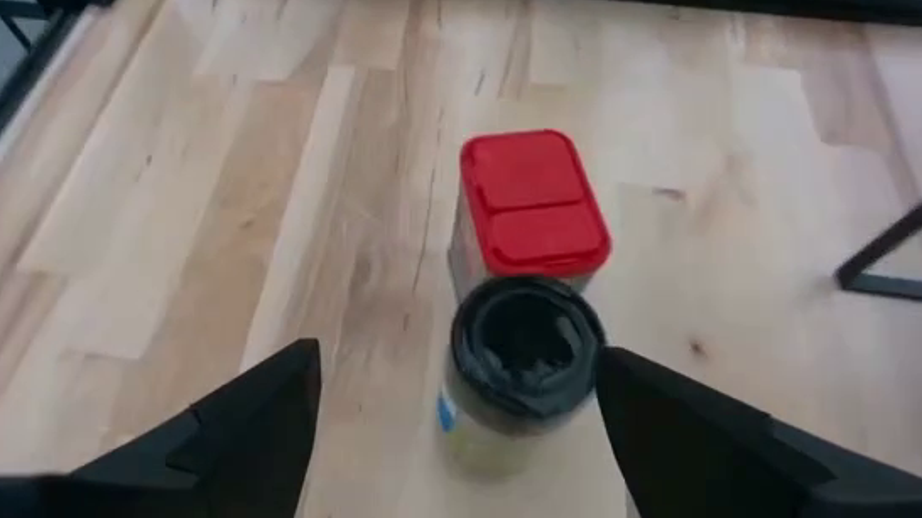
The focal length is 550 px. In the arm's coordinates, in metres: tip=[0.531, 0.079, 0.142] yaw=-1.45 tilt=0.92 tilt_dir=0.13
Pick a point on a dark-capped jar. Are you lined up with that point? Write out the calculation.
Dark-capped jar: at (526, 363)
Where the gripper would land if it went straight down: (438, 498)
Offset right in the picture: about 0.020 m
Offset up in the picture: about 0.017 m
Picture right, in the arm's axes = (cos(yaw), sin(yaw)) = (cos(-1.45), sin(-1.45)) = (0.121, -0.993)
Picture up, in the arm's axes = (-sin(yaw), cos(yaw)) = (0.993, 0.121)
Move = offset right * picture right + offset up * picture up = 0.020 * (0.121, -0.993) + 0.017 * (0.993, 0.121) = (0.019, -0.018) m
New position = tip + move = (0.531, 0.079) + (0.019, -0.018) = (0.550, 0.061) m
Length of the move = sqrt(0.019^2 + (-0.018)^2) = 0.026 m
Lined up (within 0.02 m)? 0.026 >= 0.02, so no
